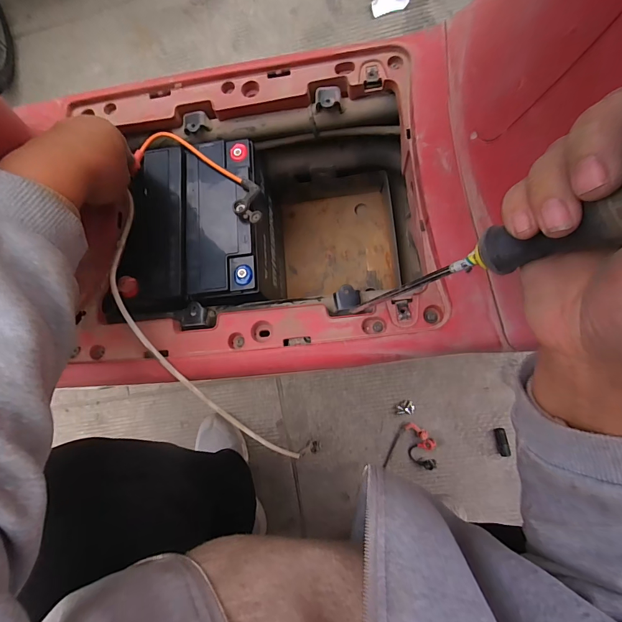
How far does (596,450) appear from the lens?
0.171m

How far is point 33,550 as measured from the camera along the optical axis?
202mm

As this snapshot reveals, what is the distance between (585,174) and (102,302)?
38.4 centimetres

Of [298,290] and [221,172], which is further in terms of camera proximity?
[298,290]

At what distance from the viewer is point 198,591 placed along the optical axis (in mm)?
211

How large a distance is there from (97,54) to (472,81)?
30.01 inches

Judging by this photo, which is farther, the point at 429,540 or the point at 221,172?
the point at 221,172

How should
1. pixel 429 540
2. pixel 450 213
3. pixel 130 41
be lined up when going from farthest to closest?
1. pixel 130 41
2. pixel 450 213
3. pixel 429 540

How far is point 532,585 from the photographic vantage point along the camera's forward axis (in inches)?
7.95

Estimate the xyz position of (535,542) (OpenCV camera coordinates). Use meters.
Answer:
(0.152, 0.157, 0.238)

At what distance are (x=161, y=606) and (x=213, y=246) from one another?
28.7 centimetres

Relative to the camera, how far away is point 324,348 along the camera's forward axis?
0.309 metres

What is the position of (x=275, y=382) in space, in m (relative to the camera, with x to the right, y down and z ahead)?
(-0.067, 0.134, 0.654)

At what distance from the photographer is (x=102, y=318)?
34.7cm

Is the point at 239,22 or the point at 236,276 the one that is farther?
the point at 239,22

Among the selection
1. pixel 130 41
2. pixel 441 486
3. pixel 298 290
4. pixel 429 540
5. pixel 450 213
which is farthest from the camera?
pixel 130 41

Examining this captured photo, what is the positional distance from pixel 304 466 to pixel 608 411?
564 mm

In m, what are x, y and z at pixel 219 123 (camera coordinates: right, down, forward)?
(-0.103, -0.211, 0.394)

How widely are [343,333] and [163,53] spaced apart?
0.705m

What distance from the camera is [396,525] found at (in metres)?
0.250

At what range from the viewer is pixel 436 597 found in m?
0.202

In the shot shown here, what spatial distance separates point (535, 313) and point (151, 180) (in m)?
0.387

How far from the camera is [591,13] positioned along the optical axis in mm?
184
